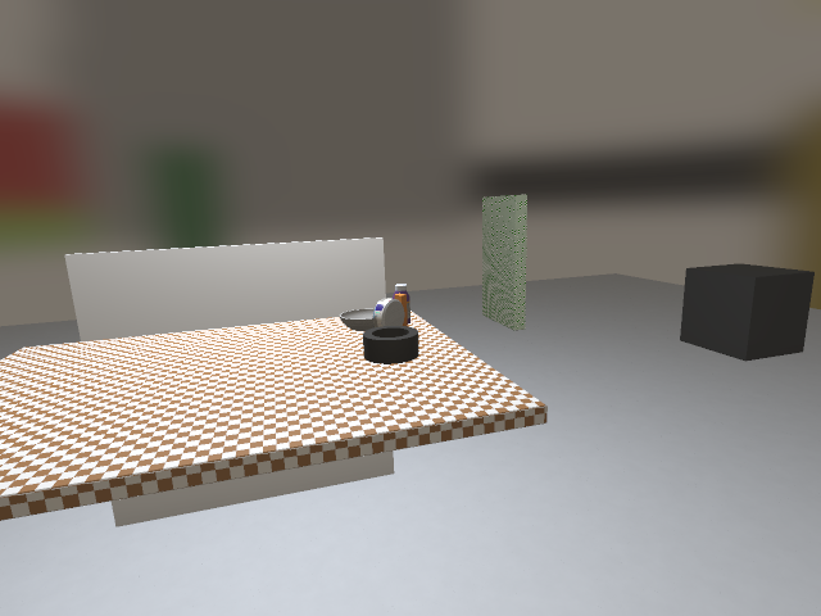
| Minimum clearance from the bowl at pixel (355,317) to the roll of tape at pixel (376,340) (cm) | 13 |
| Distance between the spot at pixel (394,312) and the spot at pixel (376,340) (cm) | 21 |
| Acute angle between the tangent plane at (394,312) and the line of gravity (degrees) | 0 |
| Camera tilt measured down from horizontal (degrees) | 12 |
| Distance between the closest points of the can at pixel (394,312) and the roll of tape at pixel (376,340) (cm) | 7 |
